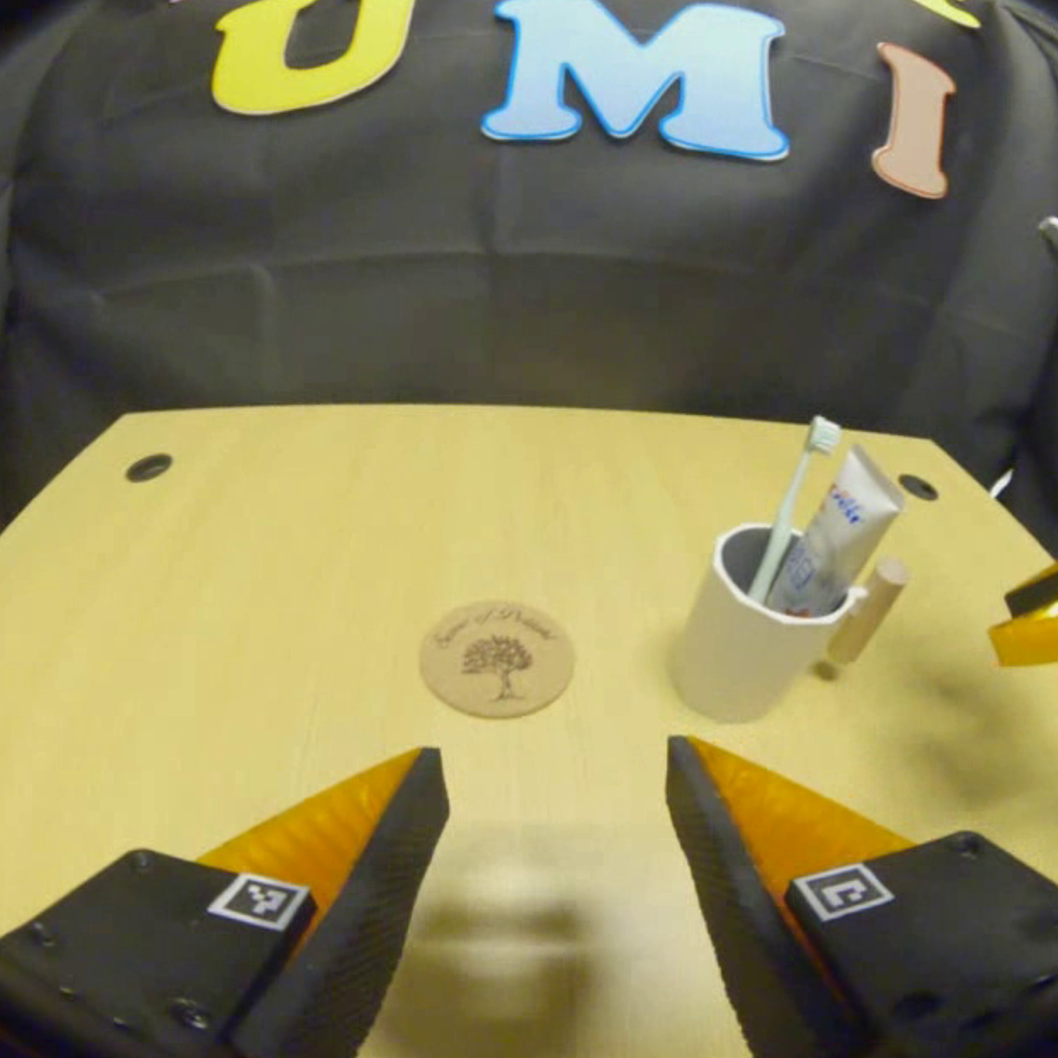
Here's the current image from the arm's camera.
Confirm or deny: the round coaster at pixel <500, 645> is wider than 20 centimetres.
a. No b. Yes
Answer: a. No
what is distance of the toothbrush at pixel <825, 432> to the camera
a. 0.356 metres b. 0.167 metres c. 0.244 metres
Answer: c. 0.244 metres
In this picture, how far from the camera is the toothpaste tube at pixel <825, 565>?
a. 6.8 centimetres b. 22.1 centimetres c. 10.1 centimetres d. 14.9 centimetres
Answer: b. 22.1 centimetres
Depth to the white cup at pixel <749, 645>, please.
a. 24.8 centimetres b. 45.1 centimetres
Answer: a. 24.8 centimetres
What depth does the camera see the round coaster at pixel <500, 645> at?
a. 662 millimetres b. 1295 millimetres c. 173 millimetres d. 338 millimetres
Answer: d. 338 millimetres
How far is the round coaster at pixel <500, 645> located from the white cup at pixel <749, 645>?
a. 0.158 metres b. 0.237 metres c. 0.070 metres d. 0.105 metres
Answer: a. 0.158 metres
